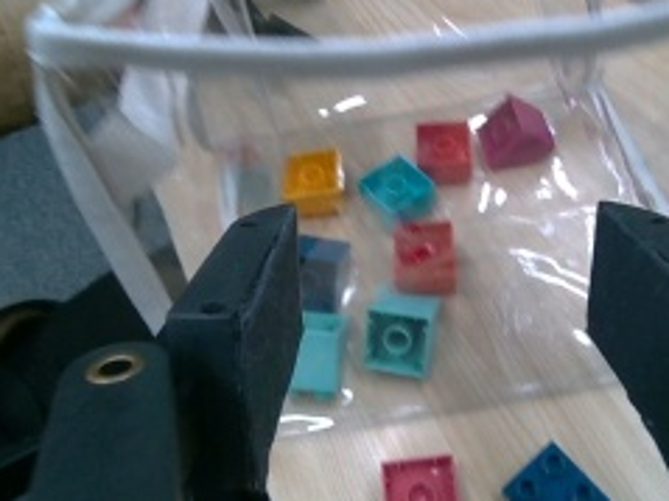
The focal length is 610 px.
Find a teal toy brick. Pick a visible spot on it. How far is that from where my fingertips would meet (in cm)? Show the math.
Where the fingertips would meet: pixel (444, 240), depth ≈ 11.2 cm
Teal toy brick: pixel (404, 314), depth ≈ 28.5 cm
Forward = object depth − fingertip depth = 28.5 − 11.2 = 17.3 cm
Right of the fingertips ≈ -0.5 cm
Down from the fingertips ≈ 4.5 cm
Straight-line distance = √(forward² + right² + down²) = √(17.3² + (-0.5)² + 4.5²) = 17.9 cm
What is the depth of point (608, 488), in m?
0.260
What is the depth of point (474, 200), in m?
0.357
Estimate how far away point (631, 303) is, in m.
0.088
